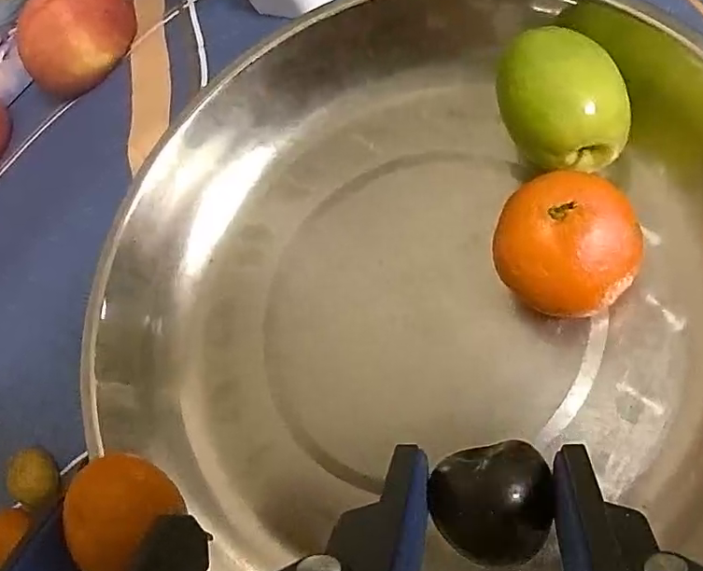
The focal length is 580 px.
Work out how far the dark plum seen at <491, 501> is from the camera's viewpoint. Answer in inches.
Approx. 4.2 in.
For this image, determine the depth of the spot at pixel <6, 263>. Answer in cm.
Approx. 29.9 cm.
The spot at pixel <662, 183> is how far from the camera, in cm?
Approx. 15.4 cm.
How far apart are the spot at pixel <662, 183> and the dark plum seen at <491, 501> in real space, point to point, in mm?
Approx. 111 mm.
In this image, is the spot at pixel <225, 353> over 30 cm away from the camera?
No.
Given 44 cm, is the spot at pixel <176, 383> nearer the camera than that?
Yes.
